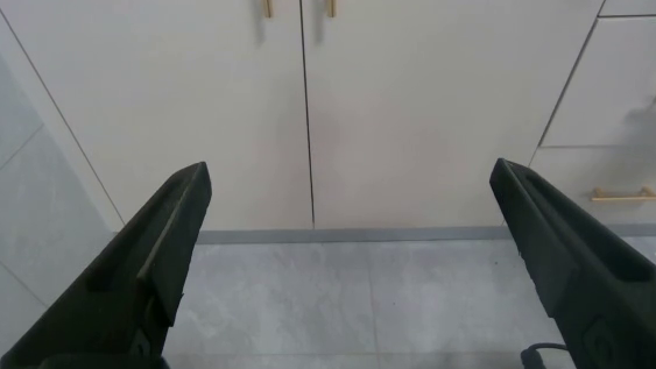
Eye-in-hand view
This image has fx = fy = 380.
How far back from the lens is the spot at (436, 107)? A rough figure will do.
60 cm

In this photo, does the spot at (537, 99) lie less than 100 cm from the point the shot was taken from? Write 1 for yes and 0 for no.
1

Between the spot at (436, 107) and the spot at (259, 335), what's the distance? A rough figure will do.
54 cm

